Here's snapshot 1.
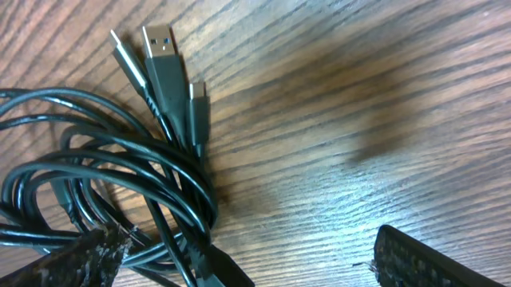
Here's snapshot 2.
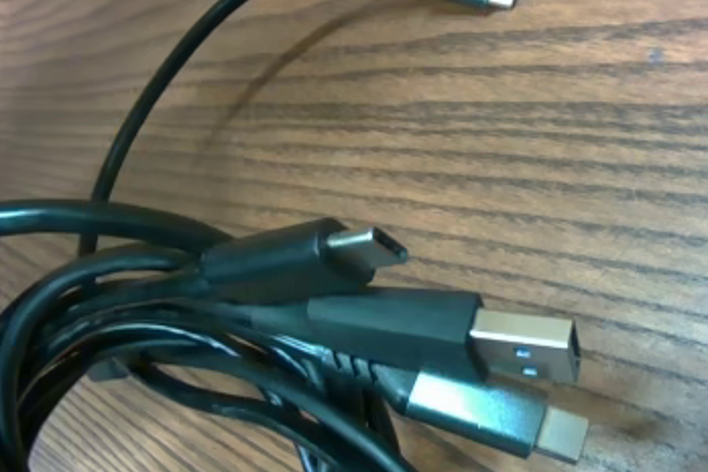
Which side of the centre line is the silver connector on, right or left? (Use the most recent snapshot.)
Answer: right
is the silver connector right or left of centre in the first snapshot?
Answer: left
